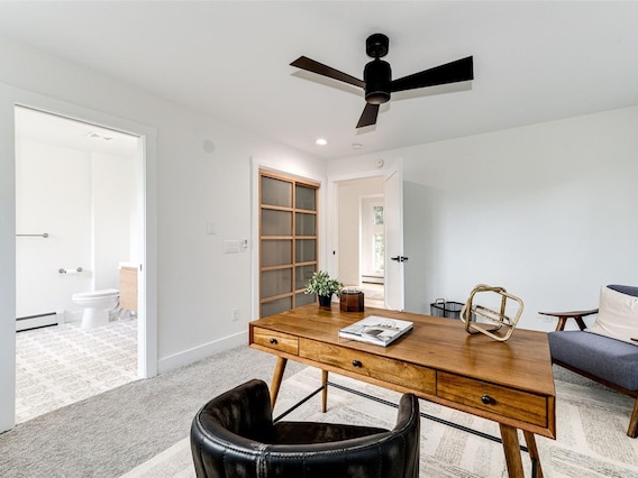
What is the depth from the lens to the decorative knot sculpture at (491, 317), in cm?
146.1
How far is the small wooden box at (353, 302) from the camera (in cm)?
191.2
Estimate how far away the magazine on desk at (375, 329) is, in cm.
143.1
